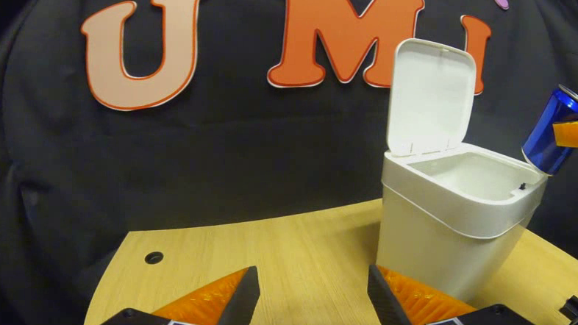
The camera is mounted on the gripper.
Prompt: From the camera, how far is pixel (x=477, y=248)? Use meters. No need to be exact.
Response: Roughly 0.16m.

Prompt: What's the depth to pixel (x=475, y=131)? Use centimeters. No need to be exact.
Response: Approximately 59cm.

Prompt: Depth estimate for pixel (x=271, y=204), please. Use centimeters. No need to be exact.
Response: Maybe 56cm.

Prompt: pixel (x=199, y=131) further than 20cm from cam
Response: yes

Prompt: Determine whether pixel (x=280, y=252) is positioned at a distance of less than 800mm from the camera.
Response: yes

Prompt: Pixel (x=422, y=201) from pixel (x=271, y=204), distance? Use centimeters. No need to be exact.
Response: 40cm

